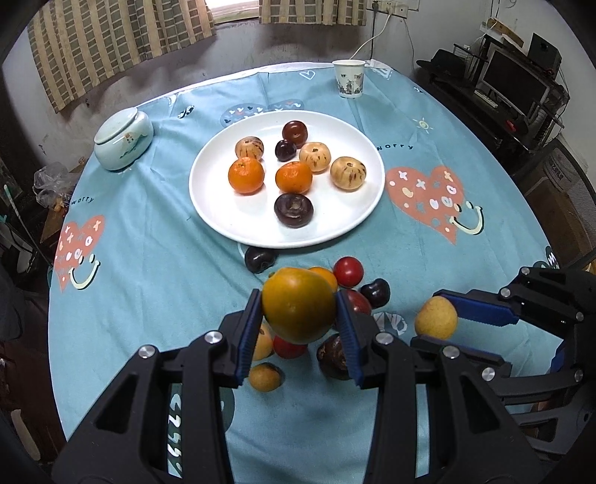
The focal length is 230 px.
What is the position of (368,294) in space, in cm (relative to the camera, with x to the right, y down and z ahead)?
(6.9, 5.7, 21.3)

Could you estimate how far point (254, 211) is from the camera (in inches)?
10.79

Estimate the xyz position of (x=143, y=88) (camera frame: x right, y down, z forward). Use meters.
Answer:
(-0.734, -0.705, 0.731)

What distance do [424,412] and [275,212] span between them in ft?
0.921

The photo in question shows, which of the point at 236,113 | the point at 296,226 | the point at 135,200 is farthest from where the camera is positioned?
the point at 236,113

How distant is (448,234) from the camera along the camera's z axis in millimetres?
263

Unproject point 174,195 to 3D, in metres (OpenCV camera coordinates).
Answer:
(-0.178, -0.058, 0.293)

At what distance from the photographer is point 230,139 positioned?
1.064ft

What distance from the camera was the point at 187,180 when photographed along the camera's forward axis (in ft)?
1.022

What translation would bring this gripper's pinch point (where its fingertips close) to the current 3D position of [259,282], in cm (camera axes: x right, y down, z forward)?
(-4.0, 1.4, 10.5)

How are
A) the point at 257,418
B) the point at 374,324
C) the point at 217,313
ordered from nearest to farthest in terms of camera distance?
1. the point at 374,324
2. the point at 257,418
3. the point at 217,313

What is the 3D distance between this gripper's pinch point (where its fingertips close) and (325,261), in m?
0.119

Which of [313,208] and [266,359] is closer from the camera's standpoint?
[266,359]

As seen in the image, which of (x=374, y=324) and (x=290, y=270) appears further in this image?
(x=290, y=270)

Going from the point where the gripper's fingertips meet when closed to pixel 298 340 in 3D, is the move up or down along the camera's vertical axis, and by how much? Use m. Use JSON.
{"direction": "down", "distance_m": 0.019}

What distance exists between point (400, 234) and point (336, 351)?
162 mm

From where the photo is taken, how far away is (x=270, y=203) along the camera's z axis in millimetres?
280

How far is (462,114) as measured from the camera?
77.5cm

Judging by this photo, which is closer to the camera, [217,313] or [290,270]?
[290,270]

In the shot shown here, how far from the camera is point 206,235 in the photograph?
0.258 meters

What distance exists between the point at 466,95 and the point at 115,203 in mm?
1305

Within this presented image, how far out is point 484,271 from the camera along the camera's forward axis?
23.4 cm

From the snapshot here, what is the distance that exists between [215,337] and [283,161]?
0.918ft

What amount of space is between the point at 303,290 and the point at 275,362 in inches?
5.25

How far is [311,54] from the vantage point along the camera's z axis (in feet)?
2.832

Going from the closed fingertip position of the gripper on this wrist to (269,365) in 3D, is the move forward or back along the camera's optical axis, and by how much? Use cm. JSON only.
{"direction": "forward", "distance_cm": 5.8}

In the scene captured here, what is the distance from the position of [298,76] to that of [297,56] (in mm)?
602
